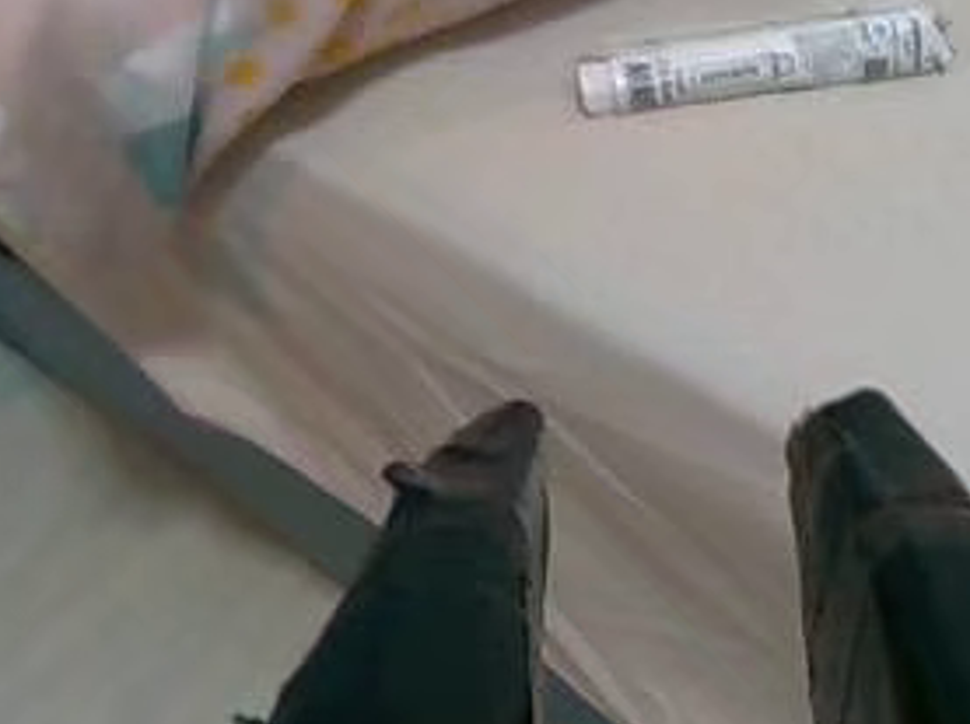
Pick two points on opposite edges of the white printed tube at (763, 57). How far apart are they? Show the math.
Physical span ≈ 13.7 cm
Opposite edges: (580, 82), (948, 33)
Apparent span = √((948 − 580)² + (82 − 33)²) = 371 px
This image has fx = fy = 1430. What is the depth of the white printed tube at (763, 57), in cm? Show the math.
Distance from the camera = focal length × physical span ÷ apparent span = 1430 × 13.7 ÷ 371 = 52.8 cm
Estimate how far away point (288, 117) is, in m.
0.55
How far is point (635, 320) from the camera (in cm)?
47.3
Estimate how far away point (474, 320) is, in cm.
50.6
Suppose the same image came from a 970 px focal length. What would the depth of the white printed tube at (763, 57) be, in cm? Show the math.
Distance from the camera = focal length × physical span ÷ apparent span = 970 × 13.7 ÷ 371 = 35.8 cm
